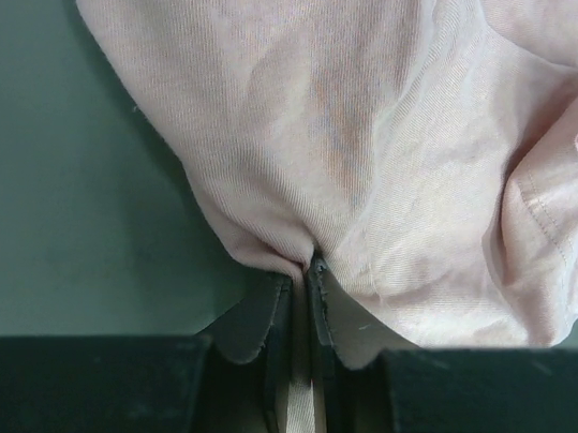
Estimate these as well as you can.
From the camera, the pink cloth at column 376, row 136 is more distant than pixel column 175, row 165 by 2.1 cm.
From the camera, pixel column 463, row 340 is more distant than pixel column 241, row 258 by 6.2 cm.
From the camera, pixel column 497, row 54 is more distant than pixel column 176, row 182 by 5.2 cm.
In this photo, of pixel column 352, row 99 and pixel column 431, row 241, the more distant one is pixel column 431, row 241.
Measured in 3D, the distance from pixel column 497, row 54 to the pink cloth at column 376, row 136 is 7.7 cm.
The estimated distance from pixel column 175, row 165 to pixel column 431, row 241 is 10.8 cm.
